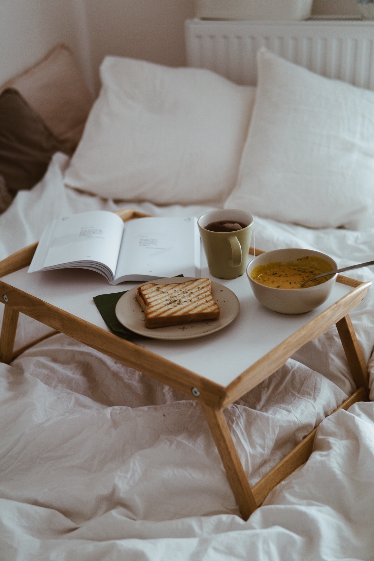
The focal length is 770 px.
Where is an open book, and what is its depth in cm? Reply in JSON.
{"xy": [120, 246], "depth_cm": 155.4}
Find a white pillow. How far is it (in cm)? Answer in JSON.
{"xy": [163, 134], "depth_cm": 206.7}
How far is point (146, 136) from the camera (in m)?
2.073
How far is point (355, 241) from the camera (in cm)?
174.7
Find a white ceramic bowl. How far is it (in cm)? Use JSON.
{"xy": [293, 295], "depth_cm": 123.0}
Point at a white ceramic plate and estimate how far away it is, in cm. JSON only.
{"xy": [182, 330], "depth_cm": 123.9}
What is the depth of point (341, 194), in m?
1.833
